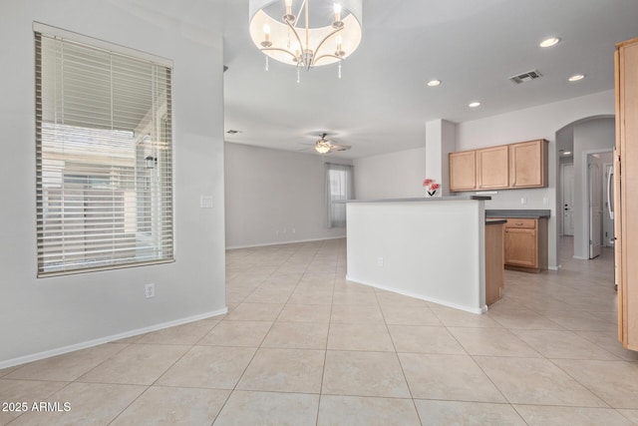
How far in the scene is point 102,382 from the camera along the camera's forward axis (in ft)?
5.66

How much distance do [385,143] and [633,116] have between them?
19.3ft

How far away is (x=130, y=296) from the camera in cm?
236

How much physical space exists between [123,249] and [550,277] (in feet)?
17.4

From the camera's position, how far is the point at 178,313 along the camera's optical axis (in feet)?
8.52

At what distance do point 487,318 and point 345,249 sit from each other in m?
4.42

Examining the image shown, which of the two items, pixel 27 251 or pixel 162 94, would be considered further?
pixel 162 94

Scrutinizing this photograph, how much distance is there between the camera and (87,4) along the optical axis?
2.17 m

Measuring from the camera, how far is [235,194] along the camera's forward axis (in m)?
7.30

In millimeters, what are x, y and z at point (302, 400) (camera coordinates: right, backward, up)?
(-89, -1552, -1014)

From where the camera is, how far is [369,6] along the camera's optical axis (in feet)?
7.70

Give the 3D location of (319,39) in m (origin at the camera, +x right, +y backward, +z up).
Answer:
(0.00, -2.39, 1.45)

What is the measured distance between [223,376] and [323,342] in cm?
76

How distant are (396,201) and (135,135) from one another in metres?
2.72

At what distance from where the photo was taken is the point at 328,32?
7.66ft

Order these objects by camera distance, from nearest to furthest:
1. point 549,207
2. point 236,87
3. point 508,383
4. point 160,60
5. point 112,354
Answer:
point 508,383, point 112,354, point 160,60, point 236,87, point 549,207

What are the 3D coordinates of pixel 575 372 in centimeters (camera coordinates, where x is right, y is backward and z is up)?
(159, -178, -99)

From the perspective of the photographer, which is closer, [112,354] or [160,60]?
[112,354]

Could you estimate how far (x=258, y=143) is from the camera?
24.2 ft

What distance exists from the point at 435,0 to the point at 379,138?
477 cm

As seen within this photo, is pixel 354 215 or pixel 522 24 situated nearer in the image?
pixel 522 24

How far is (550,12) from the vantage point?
95.9 inches

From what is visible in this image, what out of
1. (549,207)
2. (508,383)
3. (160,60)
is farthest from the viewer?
(549,207)
